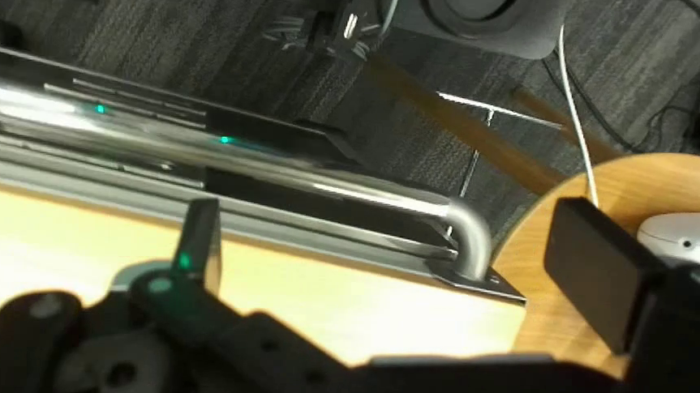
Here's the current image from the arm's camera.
<question>What's the camera's distance to point (236, 60)?
1) 3458 millimeters
2) 1096 millimeters
3) 1947 millimeters</question>
<answer>2) 1096 millimeters</answer>
<question>Does the shiny metal rail at (376, 194) appear closer to the camera than the round stool at (667, 182) in this picture?
1) No
2) Yes</question>
<answer>2) Yes</answer>
<question>Work out how far point (693, 158) is from the camera's viewpoint.
1) 622 millimeters
2) 352 millimeters</question>
<answer>1) 622 millimeters</answer>
<question>Is it point (343, 258) or point (284, 109) that's closer to the camera?
1) point (343, 258)
2) point (284, 109)</question>
<answer>1) point (343, 258)</answer>
<question>Less than 39 millimeters between the lens and point (294, 335)?
1) Yes
2) No</question>
<answer>2) No</answer>
<question>Depth comparison between point (3, 147) and point (291, 66): which is farther?
1) point (291, 66)
2) point (3, 147)</question>
<answer>1) point (291, 66)</answer>
<question>What is the direct line distance between the round stool at (667, 182) and point (693, 158)?
1) 7 millimeters
2) 16 millimeters
3) 75 millimeters
4) 35 millimeters</question>
<answer>4) 35 millimeters</answer>
